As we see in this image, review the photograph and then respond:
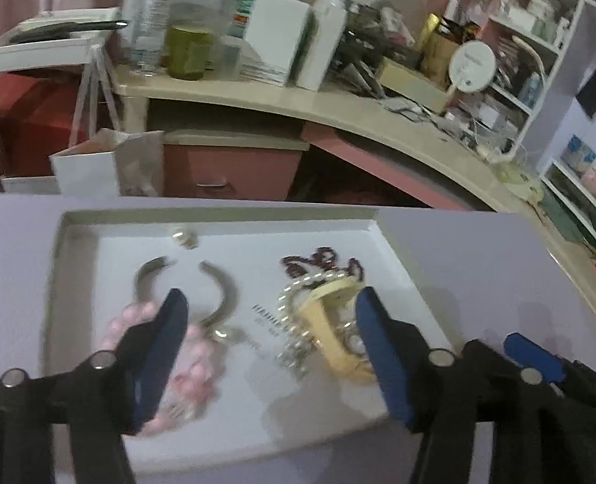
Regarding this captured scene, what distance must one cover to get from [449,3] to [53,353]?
4.553 feet

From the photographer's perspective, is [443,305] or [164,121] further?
[164,121]

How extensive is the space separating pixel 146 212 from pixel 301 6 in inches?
20.65

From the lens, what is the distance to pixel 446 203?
65.4 cm

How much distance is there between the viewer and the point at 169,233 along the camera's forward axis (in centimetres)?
25.5

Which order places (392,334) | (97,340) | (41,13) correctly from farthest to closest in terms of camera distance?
1. (41,13)
2. (97,340)
3. (392,334)

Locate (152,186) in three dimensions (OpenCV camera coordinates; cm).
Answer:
(-27.3, -10.3, 57.2)

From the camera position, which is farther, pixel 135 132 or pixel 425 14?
pixel 425 14

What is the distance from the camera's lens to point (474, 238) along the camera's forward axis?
1.382 feet

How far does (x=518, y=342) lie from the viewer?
0.654 ft

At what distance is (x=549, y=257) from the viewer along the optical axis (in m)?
0.476

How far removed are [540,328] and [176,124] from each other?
67.9 centimetres

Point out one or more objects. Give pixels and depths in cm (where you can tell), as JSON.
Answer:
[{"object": "pink bracelet", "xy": [188, 379]}, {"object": "yellow band", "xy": [328, 325]}, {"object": "white paper bag", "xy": [102, 170], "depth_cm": 43.4}, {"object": "tray", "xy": [59, 293], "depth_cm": 17.5}]

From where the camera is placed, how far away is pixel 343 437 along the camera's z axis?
0.621ft

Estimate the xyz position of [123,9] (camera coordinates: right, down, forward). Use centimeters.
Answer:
(-32.4, -43.5, 44.4)

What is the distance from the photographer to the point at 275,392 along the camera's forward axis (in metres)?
0.199

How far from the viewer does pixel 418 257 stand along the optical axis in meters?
0.347

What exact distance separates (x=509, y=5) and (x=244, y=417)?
1142 millimetres
